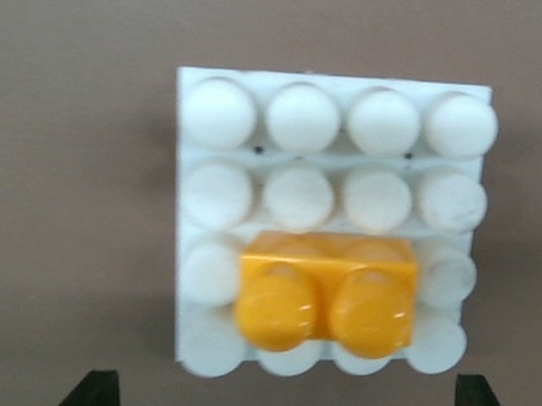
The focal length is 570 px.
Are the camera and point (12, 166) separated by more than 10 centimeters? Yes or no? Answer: yes
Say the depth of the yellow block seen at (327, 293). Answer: Maybe 20 centimeters.
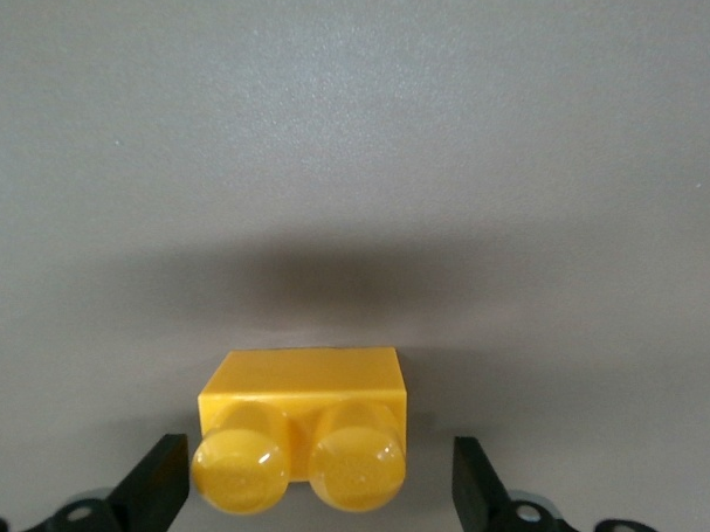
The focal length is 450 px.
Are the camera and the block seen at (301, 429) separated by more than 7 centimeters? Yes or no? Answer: yes
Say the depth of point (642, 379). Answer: Maybe 17 centimeters.
